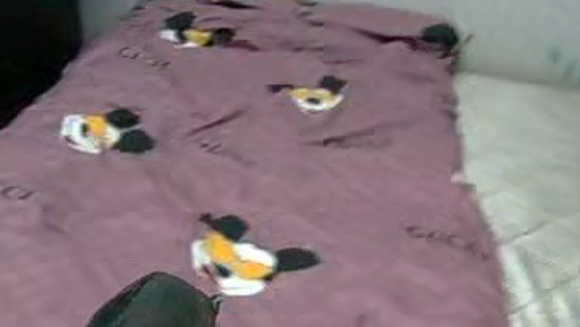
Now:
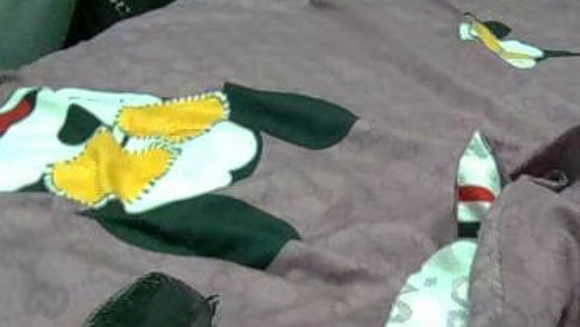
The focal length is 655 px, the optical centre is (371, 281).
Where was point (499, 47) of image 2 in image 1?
[233, 256]
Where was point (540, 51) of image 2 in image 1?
[272, 257]
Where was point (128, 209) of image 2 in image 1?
out of view
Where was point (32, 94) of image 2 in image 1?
out of view
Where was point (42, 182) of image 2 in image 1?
out of view
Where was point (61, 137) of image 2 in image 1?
out of view
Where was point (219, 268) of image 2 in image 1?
out of view
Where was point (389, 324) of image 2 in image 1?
out of view
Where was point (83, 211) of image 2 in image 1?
out of view
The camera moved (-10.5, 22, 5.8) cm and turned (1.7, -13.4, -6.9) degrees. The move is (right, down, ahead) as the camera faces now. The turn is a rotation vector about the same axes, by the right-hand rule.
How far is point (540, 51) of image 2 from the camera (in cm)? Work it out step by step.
In image 1: (272, 257)
Lens distortion: small
Corrected for the turn = (272, 257) rotated by (-1.7, 13.4, 6.9) degrees = (428, 274)
Disparity in y = 274 - 51 = 223 px
Pixels from centre = 274 - 281 = -7 px
Depth = (focal length * move down - pixels from centre * move ahead) / disparity = (655 * 22 - (-7) * 5.8) / 223 = (14410 - (-40.6)) / 223 = 14450.6 / 223 = 64.8 cm
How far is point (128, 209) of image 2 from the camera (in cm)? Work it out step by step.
In image 1: out of view, so can't triangulate
Estimated depth: about 32.1 cm
